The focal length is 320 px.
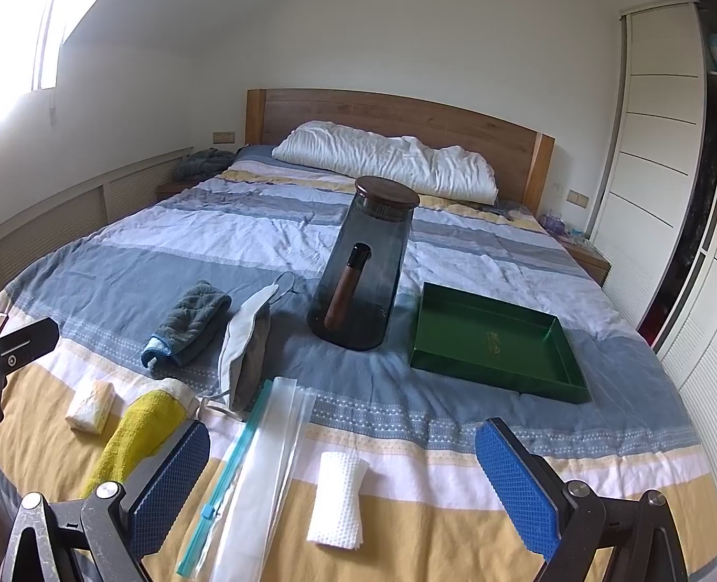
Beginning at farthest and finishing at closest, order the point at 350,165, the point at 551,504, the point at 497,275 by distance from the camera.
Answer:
the point at 350,165 > the point at 497,275 > the point at 551,504

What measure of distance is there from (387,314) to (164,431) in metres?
0.36

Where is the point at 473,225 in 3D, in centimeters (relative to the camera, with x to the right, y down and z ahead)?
(45.0, -26.3, 120.1)

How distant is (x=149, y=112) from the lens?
4.415 ft

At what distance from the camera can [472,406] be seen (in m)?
0.42

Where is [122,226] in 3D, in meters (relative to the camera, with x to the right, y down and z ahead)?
(-0.723, -0.225, 0.803)

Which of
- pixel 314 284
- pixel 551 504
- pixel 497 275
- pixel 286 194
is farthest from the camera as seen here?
pixel 286 194

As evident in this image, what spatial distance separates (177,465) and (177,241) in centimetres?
80.4

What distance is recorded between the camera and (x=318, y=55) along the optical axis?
1.57 meters

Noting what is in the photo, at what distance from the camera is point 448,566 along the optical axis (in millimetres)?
219

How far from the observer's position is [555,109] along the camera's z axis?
59.78 inches

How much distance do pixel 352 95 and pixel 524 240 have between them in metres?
1.25

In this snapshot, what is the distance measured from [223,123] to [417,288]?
1912mm

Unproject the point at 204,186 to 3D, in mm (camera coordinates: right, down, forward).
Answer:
(-656, -470, 1246)

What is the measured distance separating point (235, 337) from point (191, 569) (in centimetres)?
29.7

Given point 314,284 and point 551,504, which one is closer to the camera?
point 551,504

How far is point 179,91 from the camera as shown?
154.8 cm

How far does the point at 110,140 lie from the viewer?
1128 mm

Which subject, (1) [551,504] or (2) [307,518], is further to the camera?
(2) [307,518]

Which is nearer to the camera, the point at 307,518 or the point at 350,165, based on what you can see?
the point at 307,518

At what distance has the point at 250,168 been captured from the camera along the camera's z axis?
150.0 cm

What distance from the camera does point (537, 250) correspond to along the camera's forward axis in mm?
1085

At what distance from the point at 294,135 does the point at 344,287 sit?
53.52 inches
